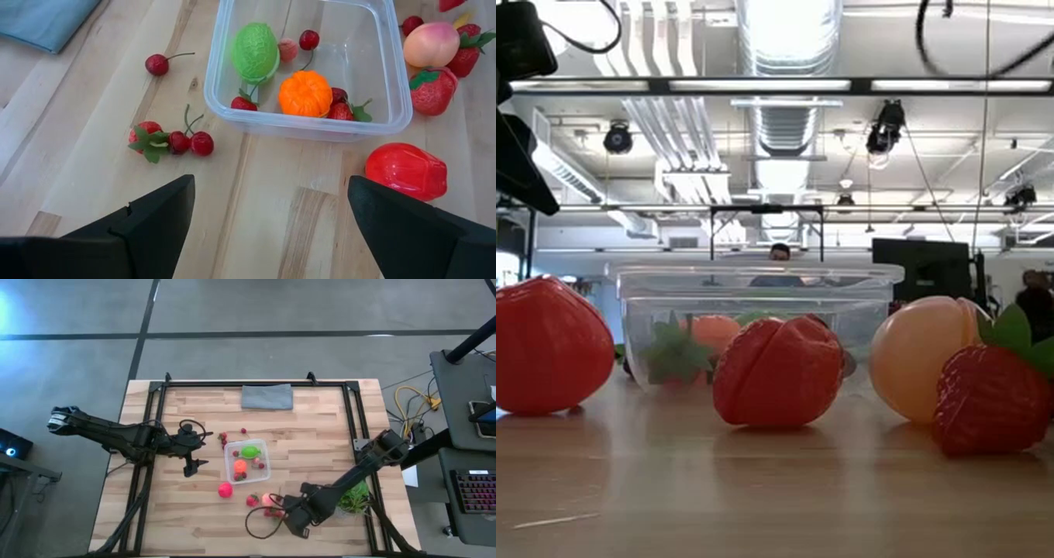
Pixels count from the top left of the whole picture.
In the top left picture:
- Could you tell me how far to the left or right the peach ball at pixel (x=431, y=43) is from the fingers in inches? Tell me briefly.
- Roughly 7.3in to the right for the peach ball at pixel (x=431, y=43).
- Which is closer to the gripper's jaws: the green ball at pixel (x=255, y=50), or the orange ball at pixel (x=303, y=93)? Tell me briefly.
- Closer one's the orange ball.
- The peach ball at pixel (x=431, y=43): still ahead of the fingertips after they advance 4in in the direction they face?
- yes
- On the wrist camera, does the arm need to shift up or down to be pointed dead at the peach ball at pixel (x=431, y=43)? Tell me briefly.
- Direction: up.
